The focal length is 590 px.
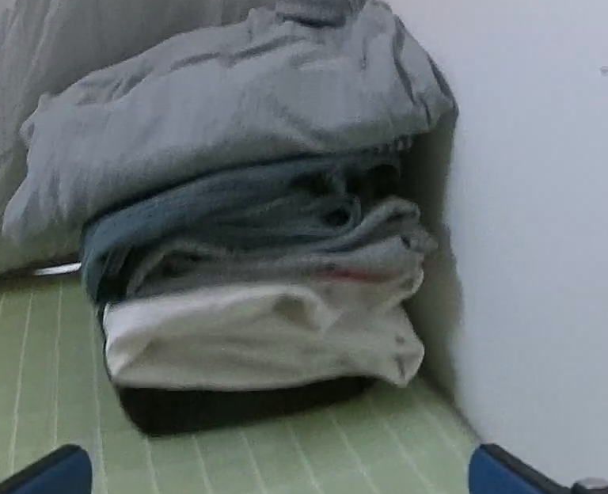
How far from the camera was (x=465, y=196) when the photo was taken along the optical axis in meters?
0.426

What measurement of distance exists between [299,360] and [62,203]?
20.7cm

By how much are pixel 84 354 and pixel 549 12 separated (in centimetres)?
49.5

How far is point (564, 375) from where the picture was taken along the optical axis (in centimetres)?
33.6

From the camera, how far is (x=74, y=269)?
0.702 meters

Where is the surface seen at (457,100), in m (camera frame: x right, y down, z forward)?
(0.113, -0.109, 0.418)

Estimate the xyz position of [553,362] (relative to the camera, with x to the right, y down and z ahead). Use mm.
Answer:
(158, 70, 344)

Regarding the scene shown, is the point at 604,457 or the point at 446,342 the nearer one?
the point at 604,457

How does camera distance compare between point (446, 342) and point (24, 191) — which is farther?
point (446, 342)

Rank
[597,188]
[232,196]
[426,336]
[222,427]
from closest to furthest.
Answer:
[597,188] < [232,196] < [222,427] < [426,336]

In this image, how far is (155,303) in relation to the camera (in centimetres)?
37.6

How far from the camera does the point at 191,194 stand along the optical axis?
1.267ft

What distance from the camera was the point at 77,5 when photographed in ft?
1.795

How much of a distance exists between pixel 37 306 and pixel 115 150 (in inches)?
12.59

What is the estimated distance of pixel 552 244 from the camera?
0.339 meters

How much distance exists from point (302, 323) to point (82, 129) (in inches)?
8.54

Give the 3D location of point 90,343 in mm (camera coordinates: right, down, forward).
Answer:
(-215, 94, 562)

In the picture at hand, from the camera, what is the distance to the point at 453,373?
0.469m

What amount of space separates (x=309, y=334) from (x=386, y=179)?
13.4 cm

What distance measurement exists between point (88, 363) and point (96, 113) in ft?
0.794

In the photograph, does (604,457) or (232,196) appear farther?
(232,196)

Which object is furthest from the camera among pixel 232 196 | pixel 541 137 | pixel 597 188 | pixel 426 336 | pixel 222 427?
pixel 426 336

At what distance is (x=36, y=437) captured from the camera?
1.416ft
